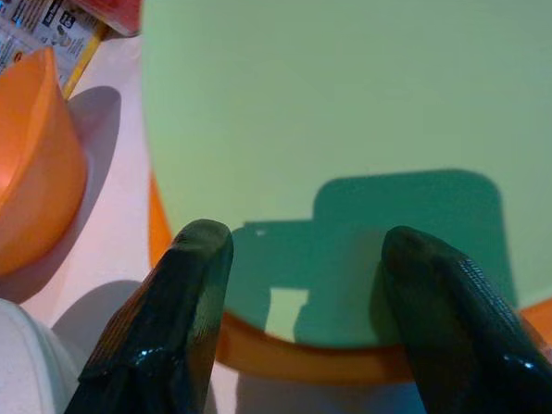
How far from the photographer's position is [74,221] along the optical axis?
0.827 feet

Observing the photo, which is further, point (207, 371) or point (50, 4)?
point (50, 4)

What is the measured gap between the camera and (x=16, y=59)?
12.84 inches

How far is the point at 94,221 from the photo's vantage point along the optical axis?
24.0 centimetres

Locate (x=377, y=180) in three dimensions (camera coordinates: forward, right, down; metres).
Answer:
(0.114, 0.031, -0.008)

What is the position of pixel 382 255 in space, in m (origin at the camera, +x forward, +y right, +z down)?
(0.097, 0.027, 0.012)

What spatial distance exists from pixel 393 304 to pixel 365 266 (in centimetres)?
1.6

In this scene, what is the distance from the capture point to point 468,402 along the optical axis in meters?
0.06

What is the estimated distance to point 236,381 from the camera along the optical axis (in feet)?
0.41

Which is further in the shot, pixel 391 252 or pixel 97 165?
pixel 97 165

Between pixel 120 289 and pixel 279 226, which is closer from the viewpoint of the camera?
pixel 279 226

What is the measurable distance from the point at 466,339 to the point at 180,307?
0.05m

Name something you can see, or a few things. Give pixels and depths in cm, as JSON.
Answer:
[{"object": "green plate", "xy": [349, 125], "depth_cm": 12.3}]

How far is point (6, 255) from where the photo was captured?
199 millimetres

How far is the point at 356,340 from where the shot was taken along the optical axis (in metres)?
0.10

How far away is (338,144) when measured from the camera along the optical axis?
0.12 meters

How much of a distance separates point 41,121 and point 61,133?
0.01 m
